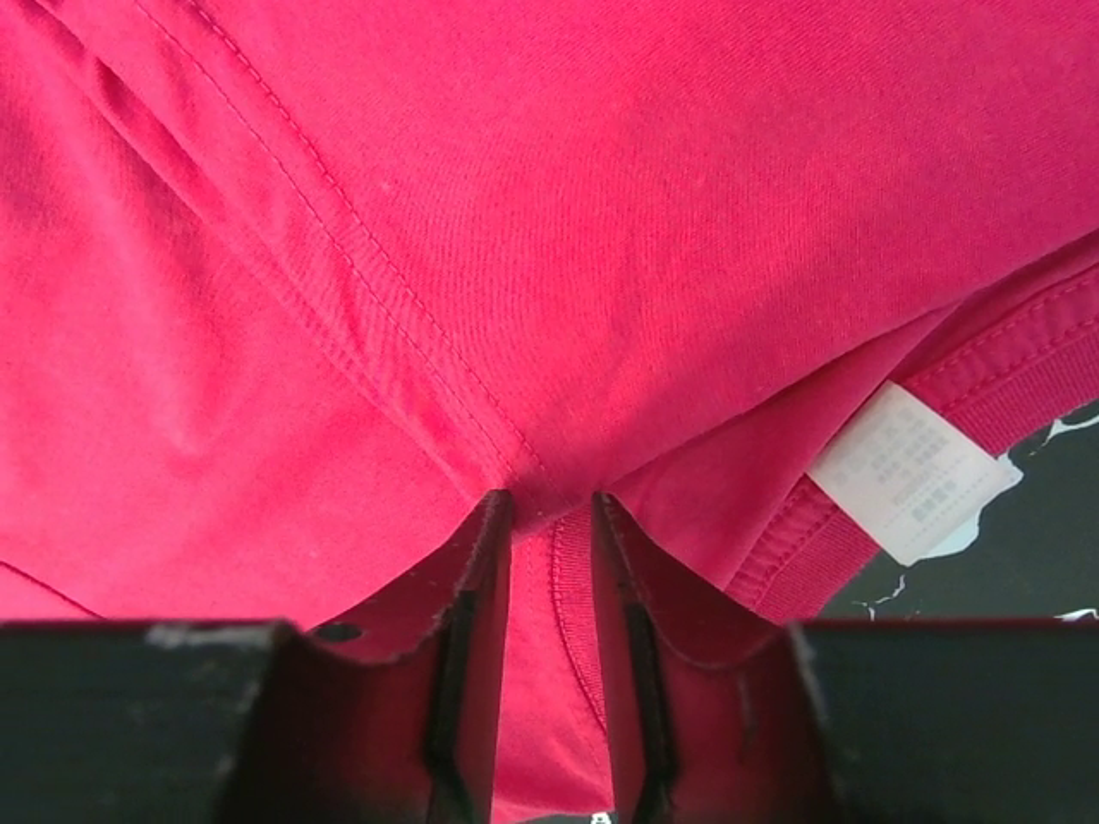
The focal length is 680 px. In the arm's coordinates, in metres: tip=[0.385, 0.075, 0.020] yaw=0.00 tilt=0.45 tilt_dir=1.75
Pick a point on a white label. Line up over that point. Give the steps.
White label: pixel (910, 479)
Where the gripper would land: (549, 502)
Error right in the picture ≈ 0.074 m
Error up in the picture ≈ 0.012 m
Picture right, in the arm's axes = (cos(yaw), sin(yaw)) = (cos(0.00), sin(0.00)) = (1.000, 0.000)
Picture up, in the arm's axes = (-sin(yaw), cos(yaw)) = (0.000, 1.000)
Move = error right × picture right + error up × picture up = 0.074 × (1.000, 0.000) + 0.012 × (0.000, 1.000) = (0.074, 0.012) m
Goal = tip + move = (0.385, 0.075) + (0.074, 0.012) = (0.459, 0.087) m
Length of the move = √(0.074² + 0.012²) = 0.075 m
Lined up already (within 0.02 m)? 0.075 ≥ 0.02, so no
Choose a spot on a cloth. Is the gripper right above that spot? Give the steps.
Cloth: pixel (346, 261)
Where the gripper would land: (549, 502)
Error right in the picture ≈ -0.042 m
Error up in the picture ≈ 0.053 m
Picture right, in the arm's axes = (cos(yaw), sin(yaw)) = (cos(0.00), sin(0.00)) = (1.000, 0.000)
Picture up, in the arm's axes = (-sin(yaw), cos(yaw)) = (0.000, 1.000)
Move = error right × picture right + error up × picture up = -0.042 × (1.000, 0.000) + 0.053 × (0.000, 1.000) = (-0.042, 0.053) m
Goal = tip + move = (0.385, 0.075) + (-0.042, 0.053) = (0.343, 0.128) m
Length of the move = √((-0.042)² + 0.053²) = 0.068 m
Lined up (within 0.02 m)? 0.068 ≥ 0.02, so no
